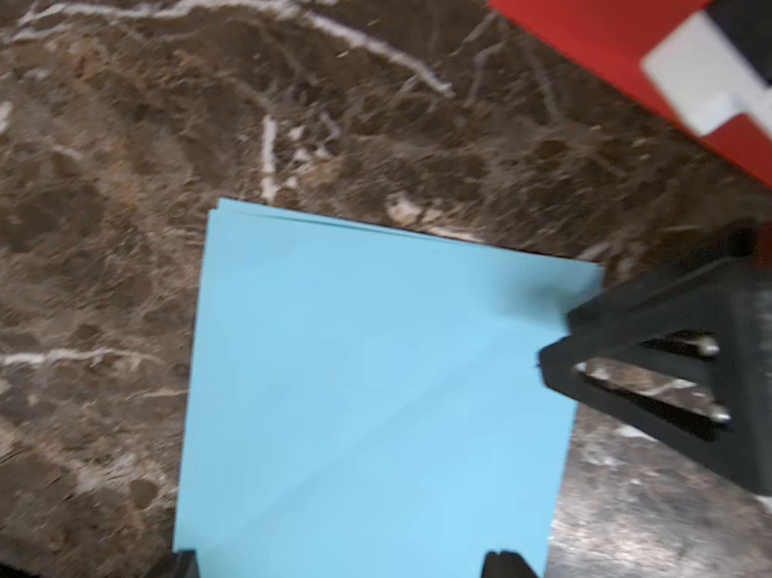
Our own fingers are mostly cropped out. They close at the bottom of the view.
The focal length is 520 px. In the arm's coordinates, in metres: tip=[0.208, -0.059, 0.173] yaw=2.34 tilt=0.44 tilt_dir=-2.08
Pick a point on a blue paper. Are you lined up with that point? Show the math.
Blue paper: at (377, 432)
Spot straight below the gripper: (383, 372)
Offset right in the image ≈ -0.003 m
Offset up in the image ≈ -0.029 m
Image right, in the arm's axes = (cos(yaw), sin(yaw)) = (cos(2.34), sin(2.34)) = (-0.696, 0.718)
Image up, in the arm's axes = (-sin(yaw), cos(yaw)) = (-0.718, -0.696)
Move = offset right × image right + offset up × image up = -0.003 × (-0.696, 0.718) + (-0.029) × (-0.718, -0.696) = (0.023, 0.018) m
New position = tip + move = (0.208, -0.059) + (0.023, 0.018) = (0.231, -0.041) m
Distance to move = √(0.023² + 0.018²) = 0.029 m
Lined up (within 0.02 m)? 0.029 ≥ 0.02, so no
